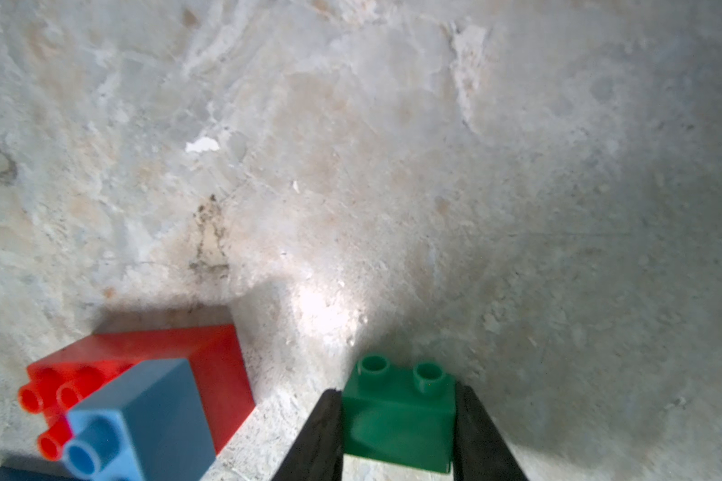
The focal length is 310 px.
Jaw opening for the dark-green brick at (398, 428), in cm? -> My estimate is 3.0cm.
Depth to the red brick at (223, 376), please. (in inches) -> It's about 3.7in away.
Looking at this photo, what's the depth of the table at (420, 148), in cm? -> Close to 8.1cm.
